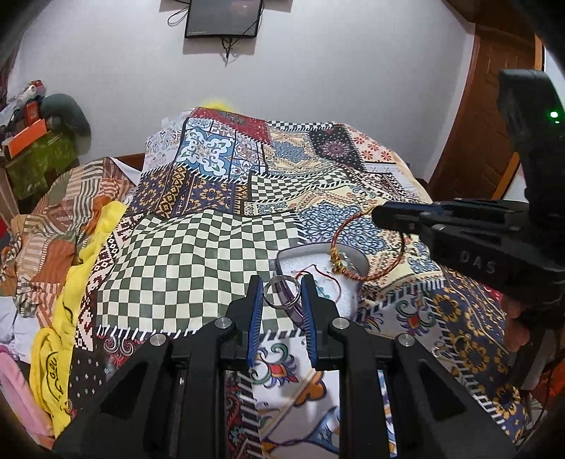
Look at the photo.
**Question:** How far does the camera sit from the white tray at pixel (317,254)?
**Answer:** It's 9.3 inches away.

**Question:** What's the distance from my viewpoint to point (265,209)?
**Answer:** Close to 14.1 inches.

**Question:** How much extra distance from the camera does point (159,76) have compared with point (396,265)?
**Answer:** by 25.4 inches

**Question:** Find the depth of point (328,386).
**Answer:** Looks like 5.8 inches.

